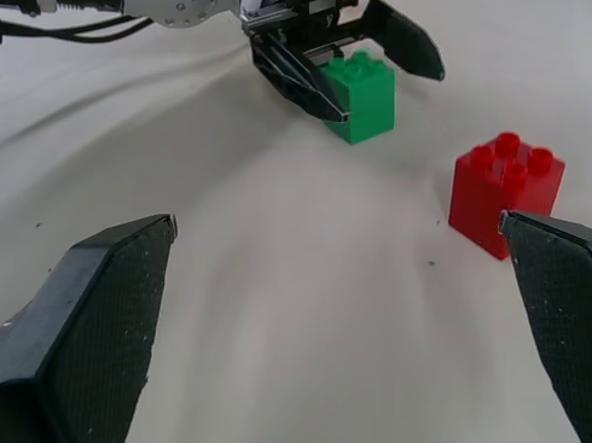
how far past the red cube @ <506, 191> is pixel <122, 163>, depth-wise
Approx. 4.5 inches.
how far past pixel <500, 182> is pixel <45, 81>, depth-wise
Approx. 8.2 inches.
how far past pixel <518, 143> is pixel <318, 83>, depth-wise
Approx. 2.2 inches.
